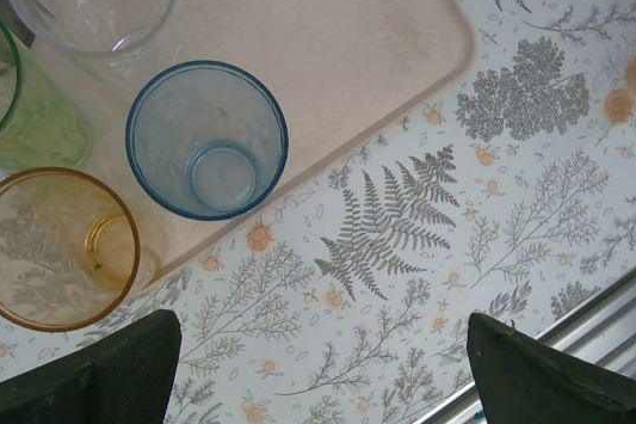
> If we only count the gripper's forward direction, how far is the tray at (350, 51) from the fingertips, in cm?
30.6 cm
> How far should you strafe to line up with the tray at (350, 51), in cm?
Right: 2.2 cm
